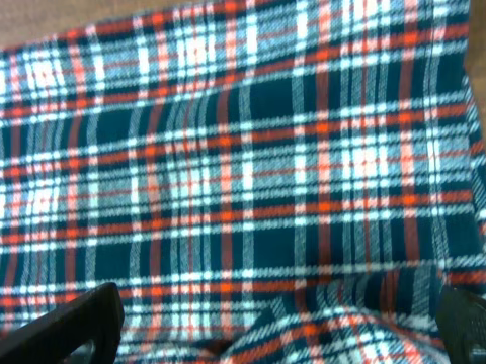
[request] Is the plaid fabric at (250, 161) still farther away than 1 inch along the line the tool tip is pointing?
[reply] yes
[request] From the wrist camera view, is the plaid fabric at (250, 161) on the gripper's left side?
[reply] yes
